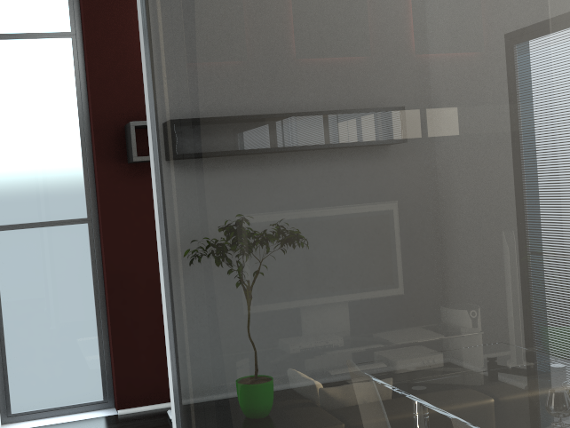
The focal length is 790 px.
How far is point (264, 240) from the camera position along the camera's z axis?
1164 mm

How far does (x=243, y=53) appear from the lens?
1.18 m

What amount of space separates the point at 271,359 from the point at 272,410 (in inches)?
3.3

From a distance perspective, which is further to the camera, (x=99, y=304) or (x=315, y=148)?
(x=99, y=304)

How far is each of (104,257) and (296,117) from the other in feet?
17.6

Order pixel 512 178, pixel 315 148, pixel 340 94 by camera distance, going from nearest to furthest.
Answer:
pixel 512 178
pixel 340 94
pixel 315 148

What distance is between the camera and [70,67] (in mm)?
6238

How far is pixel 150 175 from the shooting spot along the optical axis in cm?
625

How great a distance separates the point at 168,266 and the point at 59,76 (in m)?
4.72

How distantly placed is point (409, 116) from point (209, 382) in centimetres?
101

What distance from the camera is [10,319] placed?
6105 mm

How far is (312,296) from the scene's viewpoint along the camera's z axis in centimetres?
100

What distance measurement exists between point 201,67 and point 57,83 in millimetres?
5121

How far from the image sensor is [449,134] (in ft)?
2.17

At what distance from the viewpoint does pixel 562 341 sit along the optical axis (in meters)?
0.55

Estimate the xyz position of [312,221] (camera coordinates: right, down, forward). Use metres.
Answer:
(0.03, 0.01, 0.97)

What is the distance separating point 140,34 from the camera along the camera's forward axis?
6.47 ft

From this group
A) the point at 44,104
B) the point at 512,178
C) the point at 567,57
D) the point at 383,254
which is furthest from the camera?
the point at 44,104

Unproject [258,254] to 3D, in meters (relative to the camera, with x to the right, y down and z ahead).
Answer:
(-0.04, 0.06, 1.20)

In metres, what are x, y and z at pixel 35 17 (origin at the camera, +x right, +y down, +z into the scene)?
(-1.98, -1.56, 6.14)

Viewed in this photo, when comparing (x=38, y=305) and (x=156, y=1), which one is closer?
(x=156, y=1)

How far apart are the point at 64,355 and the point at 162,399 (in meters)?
0.87

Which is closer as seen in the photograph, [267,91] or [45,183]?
[267,91]
